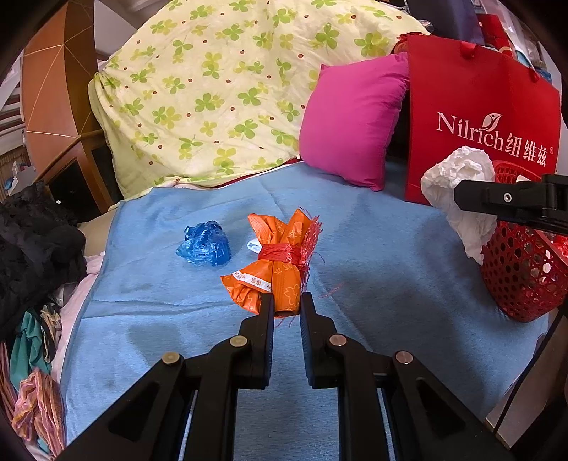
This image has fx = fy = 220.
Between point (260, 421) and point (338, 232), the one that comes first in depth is point (260, 421).
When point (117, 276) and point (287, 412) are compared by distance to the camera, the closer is point (287, 412).
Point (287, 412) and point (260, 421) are 2.8 cm apart.
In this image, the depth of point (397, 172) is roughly 50.6 cm.
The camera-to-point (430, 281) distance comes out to 23.2 cm.
